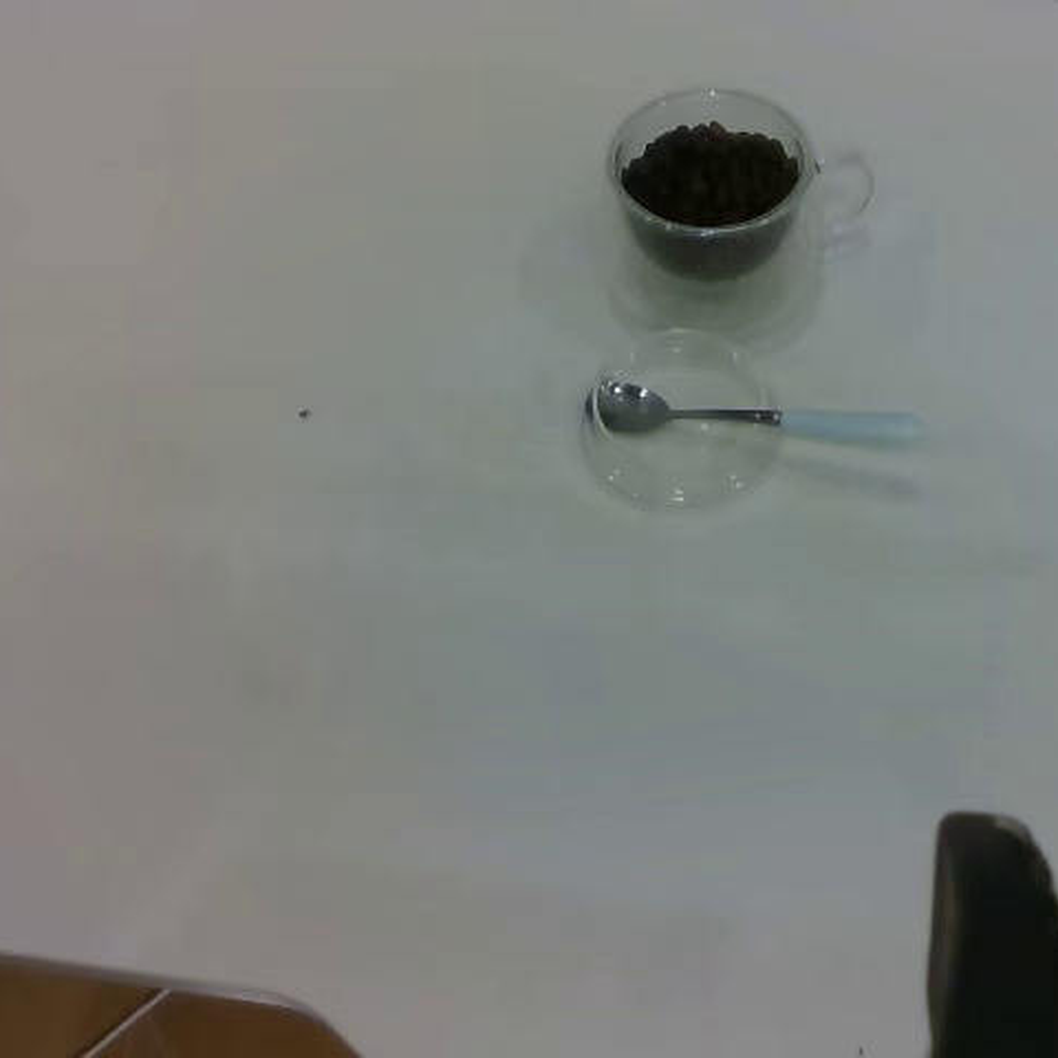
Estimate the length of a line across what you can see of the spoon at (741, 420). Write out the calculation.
True span ~ 14.1 cm
Edge pixels: (585, 403), (917, 441)
Span in pixels = sqrt((917 - 585)**2 + (441 - 403)**2) = 334 px
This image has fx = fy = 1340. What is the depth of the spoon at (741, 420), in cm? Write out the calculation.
Depth = focal length * true span / span in pixels = 1340 * 14.1 / 334 = 56.6 cm
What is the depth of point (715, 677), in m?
0.50
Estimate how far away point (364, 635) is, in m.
0.51
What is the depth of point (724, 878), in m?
0.47
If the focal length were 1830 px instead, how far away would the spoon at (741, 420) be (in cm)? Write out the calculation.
Depth = focal length * true span / span in pixels = 1830 * 14.1 / 334 = 77.3 cm
